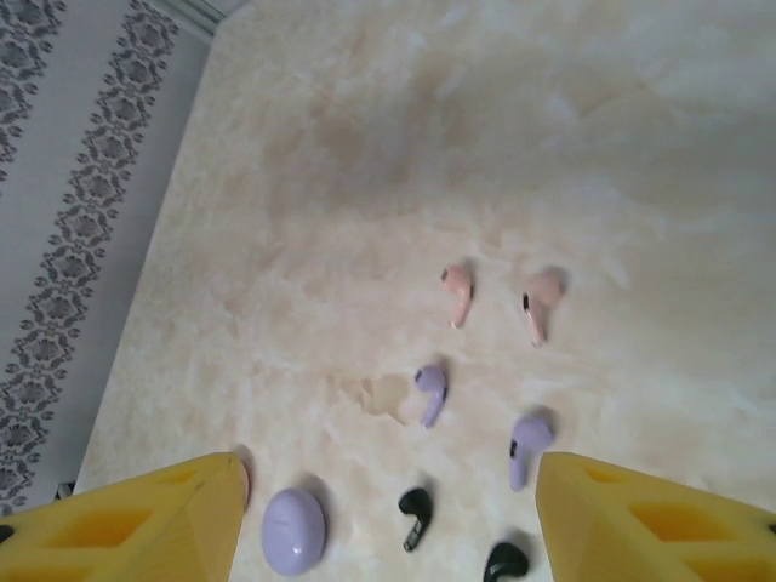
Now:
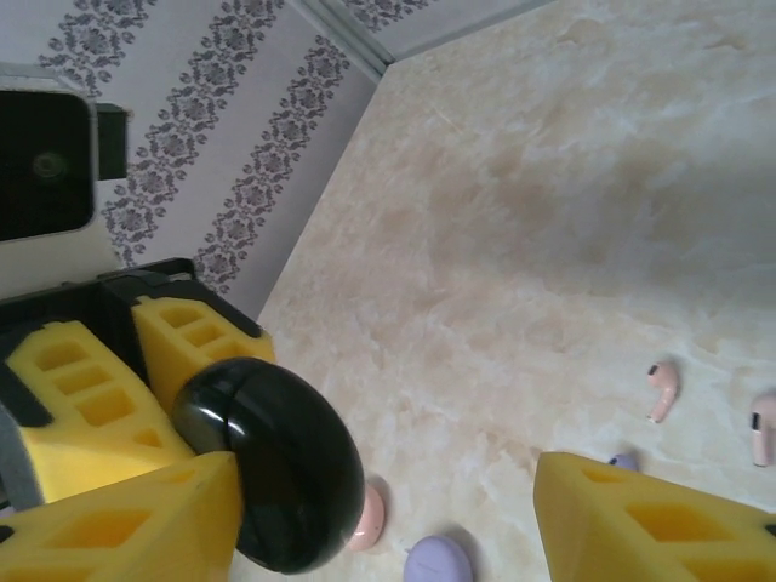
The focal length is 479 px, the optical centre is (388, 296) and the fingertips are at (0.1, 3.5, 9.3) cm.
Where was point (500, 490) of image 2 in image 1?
[341, 429]
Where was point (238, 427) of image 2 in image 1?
out of view
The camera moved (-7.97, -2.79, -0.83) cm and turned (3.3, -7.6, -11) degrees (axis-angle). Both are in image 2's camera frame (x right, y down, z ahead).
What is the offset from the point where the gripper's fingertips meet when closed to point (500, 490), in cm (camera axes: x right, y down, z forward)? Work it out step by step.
Same point in image 1: (341, 429)
Lens distortion: small
With the camera's turn undone = (341, 429) rotated by (-3.3, 7.6, 11) degrees = (377, 452)
Disparity in x = 377 - 500 = -123 px
Pixels from centre = 377 - 388 = -11 px
Depth = (focal length × move right - pixels from centre × move ahead) / disparity = (479 × (-7.97) - (-11) × (-0.83)) / (-123) = (-3817.63 - 9.13) / (-123) = -3826.76 / (-123) = 31.1 cm
Right of the camera = (x - centre x) × depth / focal length = (500 - 388) × 31.1 / 479 = 7.3 cm
Down from the camera = (y - centre y) × depth / focal length = (490 - 296) × 31.1 / 479 = 12.6 cm
From the fingertips = (right, down, depth) - fingertips = (7.3, 12.6, 31.1) - (0.1, 3.5, 9.3) = (7.2, 9.1, 21.8) cm
If I closed now, would that point be between the fingertips? no
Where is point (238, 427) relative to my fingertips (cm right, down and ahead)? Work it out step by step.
Same point in image 1: out of view, so can't triangulate
Estimated depth ≈ 9.2 cm
Right of the camera = (x - centre x) × depth / focal length = (238 - 388) × 9.2 / 479 = -2.9 cm
Down from the camera = (y - centre y) × depth / focal length = (427 - 296) × 9.2 / 479 = 2.5 cm
From the fingertips = (right, down, depth) - fingertips = (-2.9, 2.5, 9.2) - (0.1, 3.5, 9.3) = (-3.0, -1.0, -0.1) cm
If I closed now, would that point be between the fingertips? maybe
